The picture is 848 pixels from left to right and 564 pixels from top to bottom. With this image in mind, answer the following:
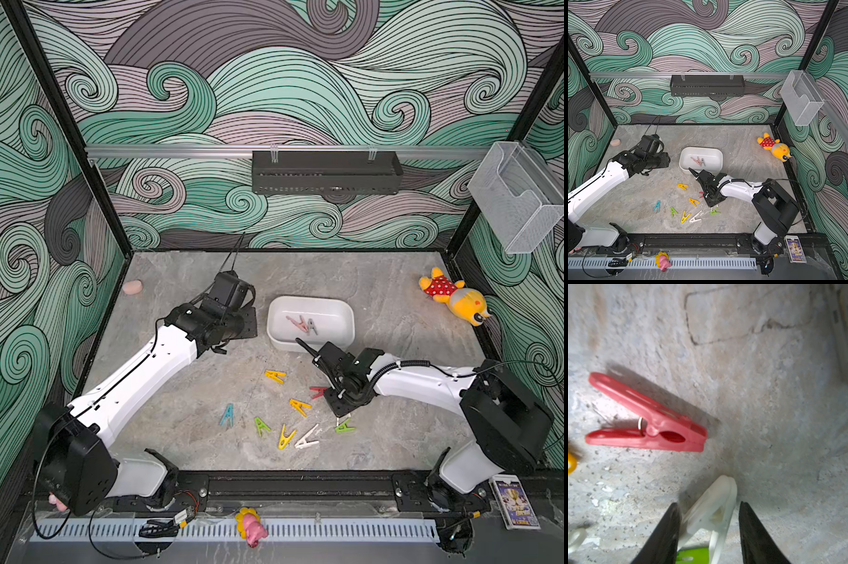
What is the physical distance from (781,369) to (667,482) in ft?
0.28

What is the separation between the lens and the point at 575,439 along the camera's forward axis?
0.08m

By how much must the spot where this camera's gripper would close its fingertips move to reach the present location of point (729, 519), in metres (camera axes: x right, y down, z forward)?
(0.014, 0.006, 0.003)

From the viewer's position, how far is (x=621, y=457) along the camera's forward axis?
3.44 inches

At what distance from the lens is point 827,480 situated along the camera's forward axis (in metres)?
0.10

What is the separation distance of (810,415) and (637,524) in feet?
0.41

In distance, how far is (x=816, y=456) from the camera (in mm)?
96

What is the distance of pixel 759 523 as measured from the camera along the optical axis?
7.6cm

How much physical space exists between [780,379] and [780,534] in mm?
104

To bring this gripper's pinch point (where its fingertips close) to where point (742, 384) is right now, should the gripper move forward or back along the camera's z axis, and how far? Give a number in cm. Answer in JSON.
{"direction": "back", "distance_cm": 1.7}

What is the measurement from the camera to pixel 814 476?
3.95 inches

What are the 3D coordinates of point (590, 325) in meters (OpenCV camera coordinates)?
(-0.050, -0.039, 0.066)

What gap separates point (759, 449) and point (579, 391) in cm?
9.7

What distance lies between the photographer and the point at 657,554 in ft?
0.20

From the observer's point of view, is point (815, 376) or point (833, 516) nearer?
point (815, 376)

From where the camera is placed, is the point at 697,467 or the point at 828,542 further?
the point at 828,542

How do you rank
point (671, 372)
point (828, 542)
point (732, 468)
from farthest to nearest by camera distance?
1. point (828, 542)
2. point (732, 468)
3. point (671, 372)

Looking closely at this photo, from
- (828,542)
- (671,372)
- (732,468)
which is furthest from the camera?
(828,542)

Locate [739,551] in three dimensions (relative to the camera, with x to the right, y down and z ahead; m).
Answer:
(0.024, 0.088, 0.119)

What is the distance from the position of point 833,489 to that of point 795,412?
61mm

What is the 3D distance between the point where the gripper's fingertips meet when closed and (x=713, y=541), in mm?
25

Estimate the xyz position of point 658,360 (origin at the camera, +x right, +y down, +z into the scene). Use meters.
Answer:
(-0.023, -0.027, 0.072)

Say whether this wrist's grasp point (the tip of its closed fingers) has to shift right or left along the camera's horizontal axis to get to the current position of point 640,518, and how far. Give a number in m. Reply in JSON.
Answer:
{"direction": "left", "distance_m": 0.044}

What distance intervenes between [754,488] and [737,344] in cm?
7.9

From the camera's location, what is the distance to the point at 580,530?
9.9cm

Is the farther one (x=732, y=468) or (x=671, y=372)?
(x=732, y=468)

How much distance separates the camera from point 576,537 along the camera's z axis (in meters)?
0.10
